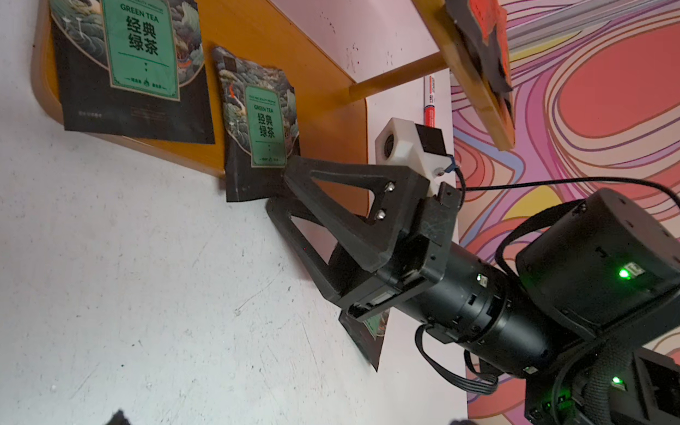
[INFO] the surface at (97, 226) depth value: 15.7 cm
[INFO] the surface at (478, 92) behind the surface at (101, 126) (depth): 7.3 cm
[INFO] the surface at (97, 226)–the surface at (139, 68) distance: 7.5 cm
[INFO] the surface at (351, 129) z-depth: 37.0 cm
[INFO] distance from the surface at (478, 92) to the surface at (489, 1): 4.3 cm
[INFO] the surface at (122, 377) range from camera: 15.7 cm
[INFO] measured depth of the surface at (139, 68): 17.1 cm
